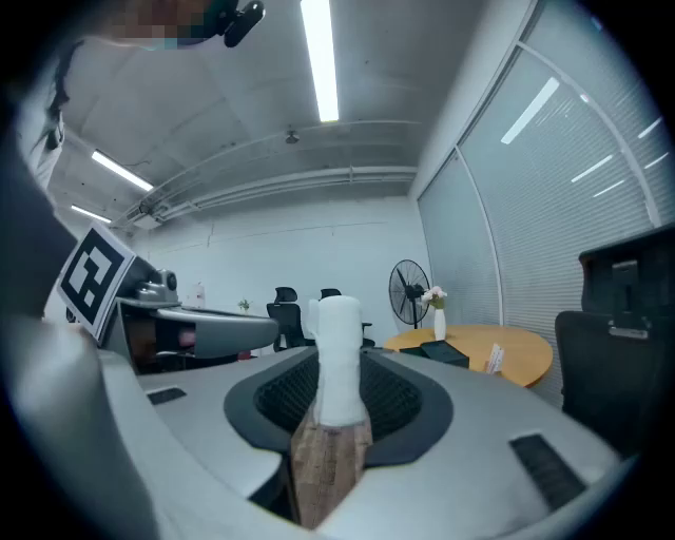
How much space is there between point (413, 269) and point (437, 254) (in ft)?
1.405

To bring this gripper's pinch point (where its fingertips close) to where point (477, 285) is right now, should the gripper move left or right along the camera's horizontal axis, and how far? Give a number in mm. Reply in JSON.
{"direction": "right", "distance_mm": 1316}

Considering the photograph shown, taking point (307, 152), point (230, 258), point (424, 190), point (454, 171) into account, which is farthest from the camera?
point (230, 258)

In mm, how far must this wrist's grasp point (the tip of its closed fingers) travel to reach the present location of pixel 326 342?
8

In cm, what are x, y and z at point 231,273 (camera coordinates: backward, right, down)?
(-261.1, -193.6, 12.8)

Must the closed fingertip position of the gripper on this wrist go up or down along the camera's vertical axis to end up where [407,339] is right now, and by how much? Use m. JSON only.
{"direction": "down", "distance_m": 0.475}

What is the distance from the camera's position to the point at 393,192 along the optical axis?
2.624 metres

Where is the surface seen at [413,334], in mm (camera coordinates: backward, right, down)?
(-1131, 604, 537)

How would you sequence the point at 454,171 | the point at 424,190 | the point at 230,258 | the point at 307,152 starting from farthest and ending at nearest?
the point at 230,258, the point at 307,152, the point at 424,190, the point at 454,171

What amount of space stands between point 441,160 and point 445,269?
4.226 feet

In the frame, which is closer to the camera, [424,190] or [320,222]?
[424,190]

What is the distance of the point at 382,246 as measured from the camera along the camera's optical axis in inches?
97.67

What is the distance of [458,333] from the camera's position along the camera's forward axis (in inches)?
37.74

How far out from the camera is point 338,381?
10.3cm

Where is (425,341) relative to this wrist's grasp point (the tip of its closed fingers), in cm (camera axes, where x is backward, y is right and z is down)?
(-84.7, 61.1, 45.7)

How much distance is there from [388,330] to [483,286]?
1.513 m

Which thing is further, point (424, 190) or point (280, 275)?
point (280, 275)

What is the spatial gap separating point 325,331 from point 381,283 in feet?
7.842

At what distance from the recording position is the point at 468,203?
1203mm

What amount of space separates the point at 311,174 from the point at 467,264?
2268 mm

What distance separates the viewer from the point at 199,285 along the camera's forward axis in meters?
2.572

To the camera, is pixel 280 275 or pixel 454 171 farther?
pixel 280 275

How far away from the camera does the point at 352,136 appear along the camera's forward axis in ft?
7.022

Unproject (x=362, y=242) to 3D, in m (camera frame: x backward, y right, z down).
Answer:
(-2.518, 0.401, -0.396)

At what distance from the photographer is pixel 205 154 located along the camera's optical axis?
2201mm

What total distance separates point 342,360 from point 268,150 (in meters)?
3.185

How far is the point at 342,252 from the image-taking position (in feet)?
8.258
